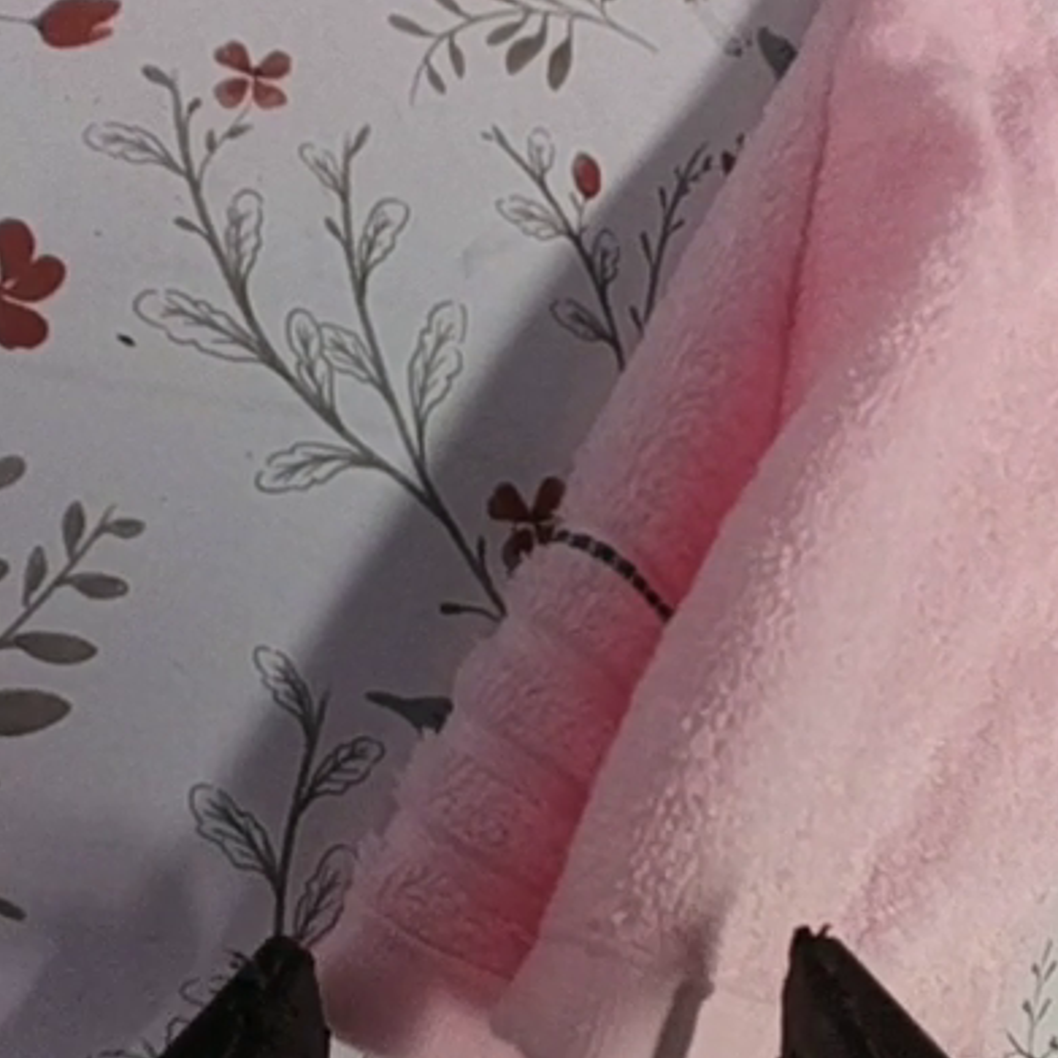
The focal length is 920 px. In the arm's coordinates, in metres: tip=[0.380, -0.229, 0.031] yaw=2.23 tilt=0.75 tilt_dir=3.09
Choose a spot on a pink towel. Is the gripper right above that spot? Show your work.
Pink towel: at (878, 447)
Where the gripper would land: (532, 969)
Gap right in the image ~ 0.050 m
Gap up in the image ~ 0.063 m
Image right, in the arm's axes = (cos(yaw), sin(yaw)) = (cos(2.23), sin(2.23)) = (-0.612, 0.790)
Image up, in the arm's axes = (-sin(yaw), cos(yaw)) = (-0.790, -0.612)
Move = gap right * image right + gap up * image up = 0.050 * (-0.612, 0.790) + 0.063 * (-0.790, -0.612) = (-0.080, 0.001) m
Goal = tip + move = (0.380, -0.229) + (-0.080, 0.001) = (0.300, -0.228) m
Distance to move = sqrt((-0.080)**2 + 0.001**2) = 0.080 m
Lined up (within 0.02 m)? 0.080 >= 0.02, so no
